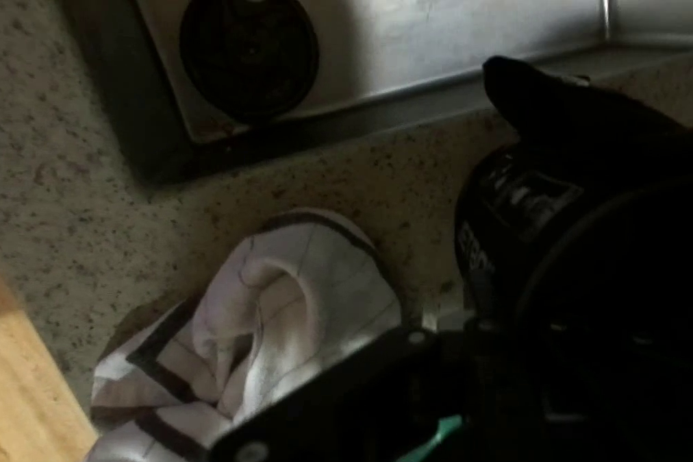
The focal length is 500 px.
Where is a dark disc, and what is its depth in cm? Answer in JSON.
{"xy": [249, 43], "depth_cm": 40.2}
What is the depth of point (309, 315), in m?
0.264
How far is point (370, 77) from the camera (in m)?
0.438
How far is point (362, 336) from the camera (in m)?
0.296
